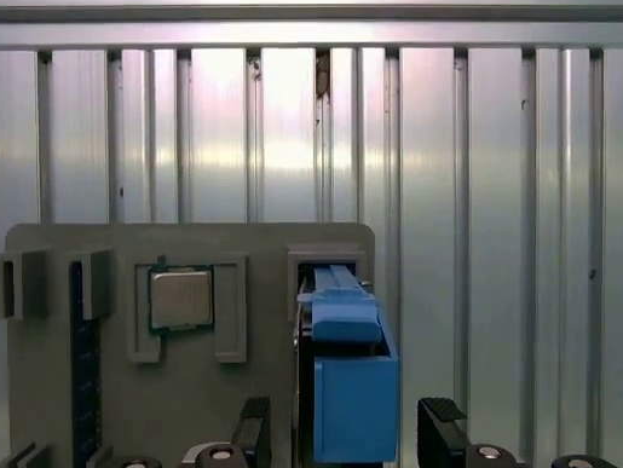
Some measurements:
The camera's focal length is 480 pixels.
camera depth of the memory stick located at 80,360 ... 25.0 cm
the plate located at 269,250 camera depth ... 26.9 cm
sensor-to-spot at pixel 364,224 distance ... 27.8 cm
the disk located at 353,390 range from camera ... 11.9 cm
